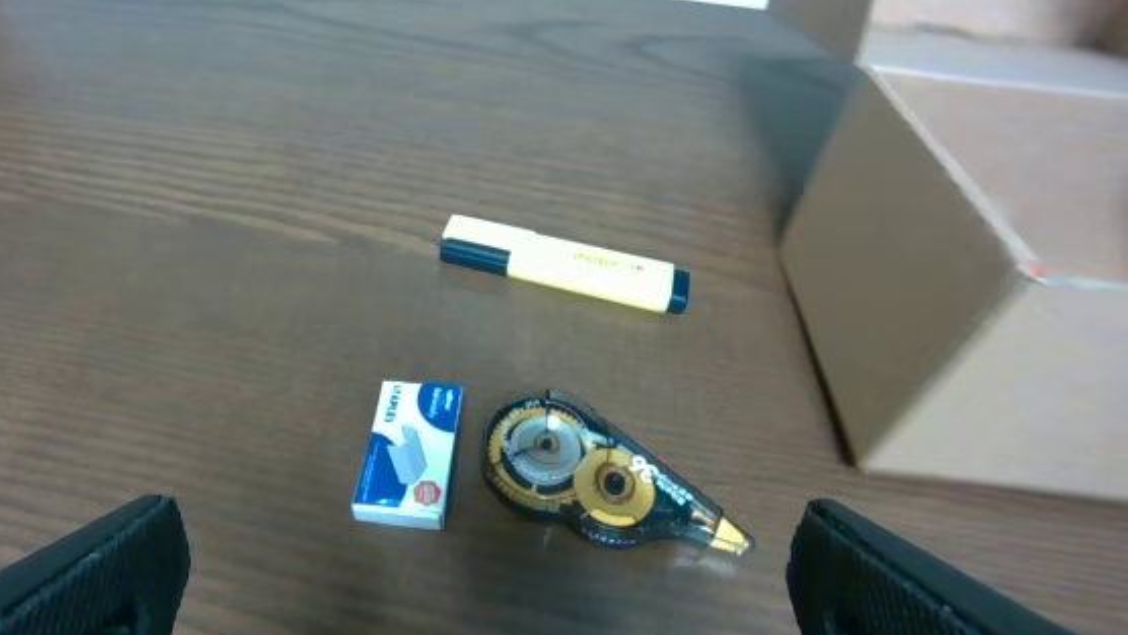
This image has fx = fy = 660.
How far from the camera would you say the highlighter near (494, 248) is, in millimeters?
308 mm
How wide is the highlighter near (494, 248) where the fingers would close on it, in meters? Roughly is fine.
0.02 m
